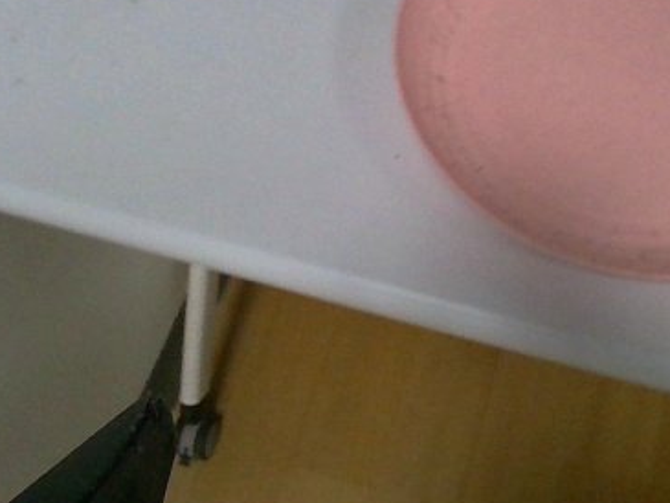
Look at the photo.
straight-line distance the spot at x=568, y=278 to the pink plate near x=648, y=72 ... 4.8 inches.
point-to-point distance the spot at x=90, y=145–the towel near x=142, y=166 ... Not in this picture.
